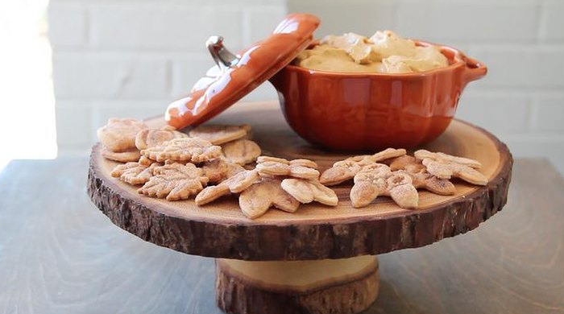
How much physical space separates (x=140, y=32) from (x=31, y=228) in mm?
473

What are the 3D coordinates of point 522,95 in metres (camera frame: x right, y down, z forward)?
(0.48, -0.12, 1.44)

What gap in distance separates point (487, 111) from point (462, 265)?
2.00 ft

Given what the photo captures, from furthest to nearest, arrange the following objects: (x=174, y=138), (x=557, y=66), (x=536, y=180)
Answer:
(x=557, y=66) → (x=536, y=180) → (x=174, y=138)

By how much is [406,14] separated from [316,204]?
830 mm

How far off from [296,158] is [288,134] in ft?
0.30

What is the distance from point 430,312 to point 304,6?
0.73 meters

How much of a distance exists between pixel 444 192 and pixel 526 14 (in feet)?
2.82

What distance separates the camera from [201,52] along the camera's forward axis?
1.34 meters

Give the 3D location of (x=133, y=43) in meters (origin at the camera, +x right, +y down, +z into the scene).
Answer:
(-0.27, -0.21, 1.34)

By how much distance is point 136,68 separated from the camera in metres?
1.35

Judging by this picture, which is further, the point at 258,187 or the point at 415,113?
the point at 415,113

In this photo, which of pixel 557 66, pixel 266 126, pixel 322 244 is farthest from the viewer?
pixel 557 66

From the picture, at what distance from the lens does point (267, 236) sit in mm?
594

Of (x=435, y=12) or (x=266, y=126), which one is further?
(x=435, y=12)

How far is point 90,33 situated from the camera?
1341mm

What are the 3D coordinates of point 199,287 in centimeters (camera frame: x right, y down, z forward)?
(-10, 15, 86)

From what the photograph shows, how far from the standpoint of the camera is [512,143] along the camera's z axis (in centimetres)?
147

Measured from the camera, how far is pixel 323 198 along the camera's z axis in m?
0.63

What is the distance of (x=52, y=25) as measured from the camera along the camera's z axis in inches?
52.2

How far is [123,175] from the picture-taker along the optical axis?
68 centimetres

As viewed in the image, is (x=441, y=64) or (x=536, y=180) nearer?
(x=441, y=64)

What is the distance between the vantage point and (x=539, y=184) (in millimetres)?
1180
